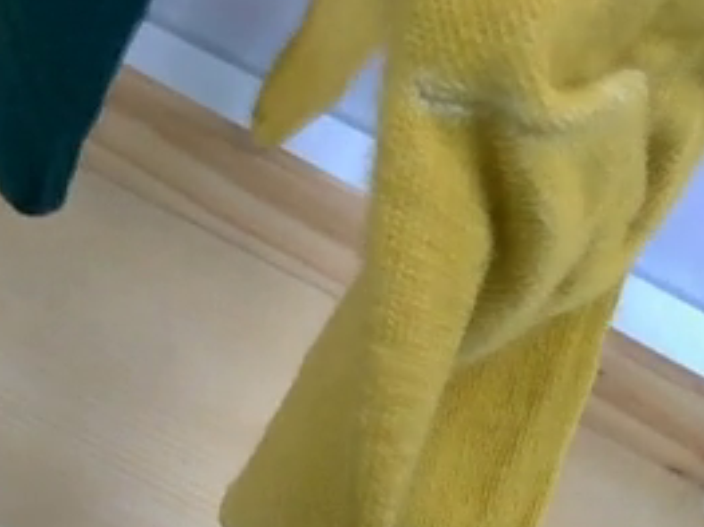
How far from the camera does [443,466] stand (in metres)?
0.130

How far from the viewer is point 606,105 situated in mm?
96

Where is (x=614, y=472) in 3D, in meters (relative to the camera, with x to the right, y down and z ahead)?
(0.121, 0.097, 0.480)

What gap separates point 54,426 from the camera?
359 millimetres

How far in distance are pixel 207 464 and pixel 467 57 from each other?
12.33 inches

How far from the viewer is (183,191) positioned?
1.489 ft

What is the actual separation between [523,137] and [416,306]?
1.7cm

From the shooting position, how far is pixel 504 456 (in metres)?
0.132

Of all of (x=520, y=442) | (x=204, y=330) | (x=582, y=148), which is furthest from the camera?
(x=204, y=330)

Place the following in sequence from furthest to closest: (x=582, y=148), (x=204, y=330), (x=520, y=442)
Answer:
(x=204, y=330), (x=520, y=442), (x=582, y=148)

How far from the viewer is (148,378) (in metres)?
0.393

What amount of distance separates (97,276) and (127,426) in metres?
0.071

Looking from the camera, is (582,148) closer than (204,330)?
Yes

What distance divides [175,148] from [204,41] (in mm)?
161

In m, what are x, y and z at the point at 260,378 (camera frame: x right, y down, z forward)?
(-0.037, 0.047, 0.419)

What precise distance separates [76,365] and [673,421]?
0.272 metres

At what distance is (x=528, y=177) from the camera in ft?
0.300

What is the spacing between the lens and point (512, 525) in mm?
135

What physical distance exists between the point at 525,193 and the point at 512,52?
0.013m

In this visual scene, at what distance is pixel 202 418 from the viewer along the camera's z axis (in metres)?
0.392

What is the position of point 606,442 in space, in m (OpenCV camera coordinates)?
(0.120, 0.085, 0.492)

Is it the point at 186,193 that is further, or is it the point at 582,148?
the point at 186,193
